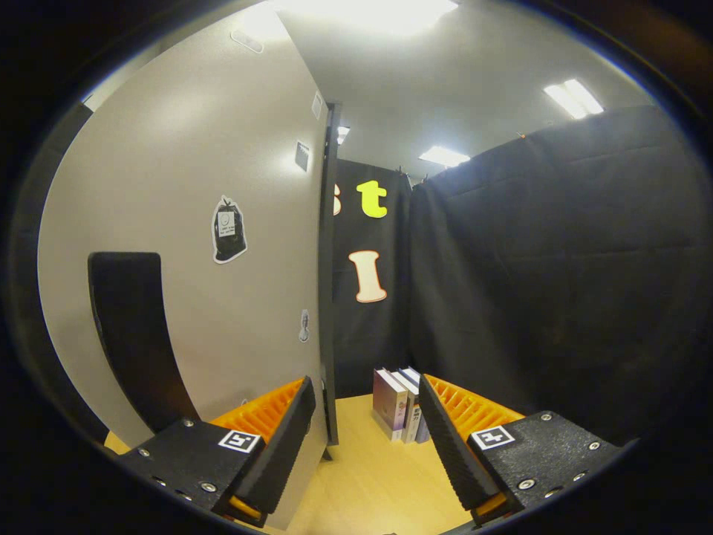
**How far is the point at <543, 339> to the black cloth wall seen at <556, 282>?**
0.253 meters

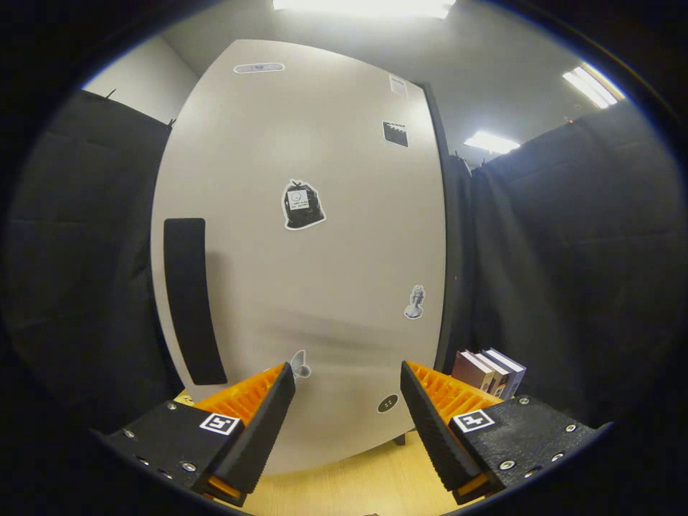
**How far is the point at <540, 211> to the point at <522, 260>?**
0.309 meters

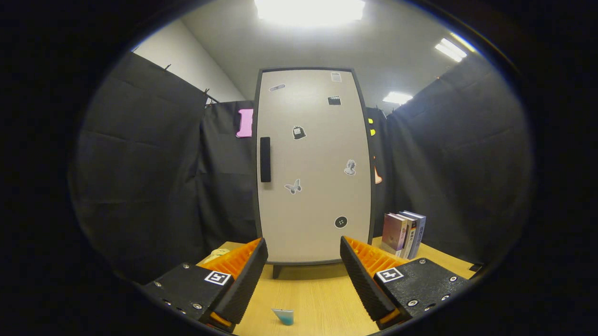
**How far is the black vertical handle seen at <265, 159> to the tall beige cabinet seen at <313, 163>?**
0.136 meters

